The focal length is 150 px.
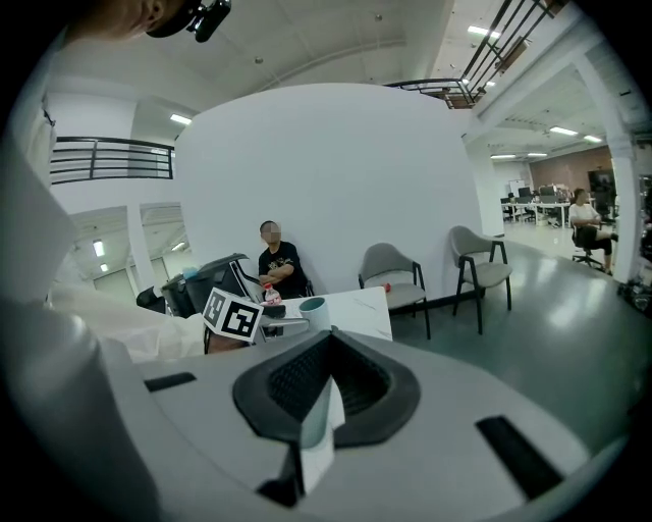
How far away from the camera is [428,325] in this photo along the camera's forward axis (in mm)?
1063

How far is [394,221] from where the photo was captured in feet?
4.268

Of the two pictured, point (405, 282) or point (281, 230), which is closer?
point (405, 282)

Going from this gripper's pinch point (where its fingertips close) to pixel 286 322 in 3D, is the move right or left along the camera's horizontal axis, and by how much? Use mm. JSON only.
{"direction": "left", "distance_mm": 83}

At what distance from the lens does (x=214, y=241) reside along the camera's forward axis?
1834 mm

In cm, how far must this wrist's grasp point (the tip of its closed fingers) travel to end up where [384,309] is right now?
44.3

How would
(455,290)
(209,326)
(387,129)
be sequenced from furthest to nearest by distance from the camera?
(455,290) → (387,129) → (209,326)

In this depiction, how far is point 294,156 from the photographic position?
1.350m

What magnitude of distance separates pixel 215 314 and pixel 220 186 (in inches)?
83.83

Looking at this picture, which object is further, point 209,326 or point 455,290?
point 455,290

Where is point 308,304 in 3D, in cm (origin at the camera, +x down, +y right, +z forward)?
(13.5, -6.5, 43.1)

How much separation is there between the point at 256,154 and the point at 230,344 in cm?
189.1

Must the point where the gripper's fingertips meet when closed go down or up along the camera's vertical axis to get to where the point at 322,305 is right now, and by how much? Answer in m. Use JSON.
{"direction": "down", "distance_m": 0.072}

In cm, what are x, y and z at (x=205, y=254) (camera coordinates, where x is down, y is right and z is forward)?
(-4.8, -189.1, 194.7)

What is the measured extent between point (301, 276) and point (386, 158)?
4.437 feet

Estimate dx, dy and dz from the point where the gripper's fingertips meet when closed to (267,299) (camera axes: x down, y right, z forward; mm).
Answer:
(117, -251, 484)

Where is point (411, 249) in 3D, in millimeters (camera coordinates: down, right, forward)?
(-76, 739, 1319)

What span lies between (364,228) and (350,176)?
0.491 m

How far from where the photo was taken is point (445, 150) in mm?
1033

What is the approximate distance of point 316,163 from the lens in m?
1.327

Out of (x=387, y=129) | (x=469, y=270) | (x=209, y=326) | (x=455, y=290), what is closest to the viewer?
(x=209, y=326)

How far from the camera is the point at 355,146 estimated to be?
3.988ft

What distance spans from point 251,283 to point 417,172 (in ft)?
6.241

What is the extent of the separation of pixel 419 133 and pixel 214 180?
2.410 m

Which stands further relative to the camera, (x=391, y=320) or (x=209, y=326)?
(x=391, y=320)

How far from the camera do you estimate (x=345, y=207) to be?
53.88 inches

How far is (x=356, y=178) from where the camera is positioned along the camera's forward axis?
1287mm
